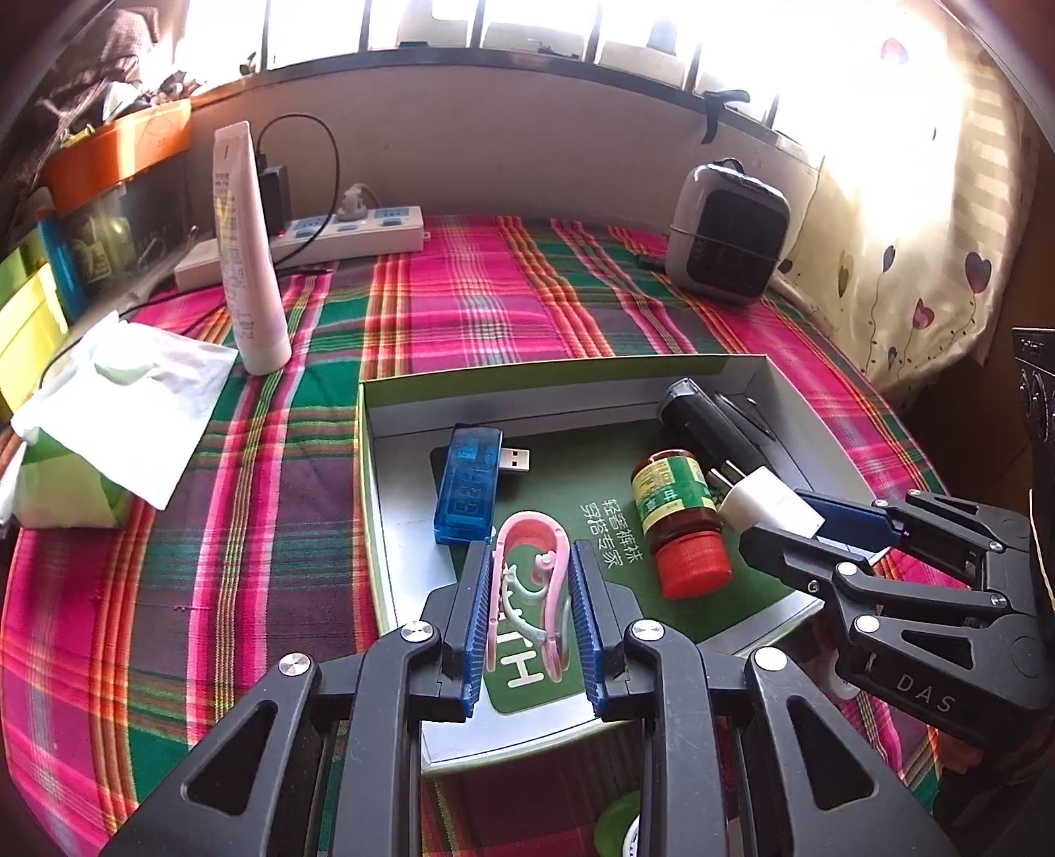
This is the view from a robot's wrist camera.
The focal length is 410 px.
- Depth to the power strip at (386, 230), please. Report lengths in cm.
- Roughly 30.9 cm.
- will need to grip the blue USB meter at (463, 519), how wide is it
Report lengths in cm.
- Roughly 2.1 cm.
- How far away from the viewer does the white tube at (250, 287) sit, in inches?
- Roughly 6.4 in.
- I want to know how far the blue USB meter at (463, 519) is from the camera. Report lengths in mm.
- Roughly 147 mm.
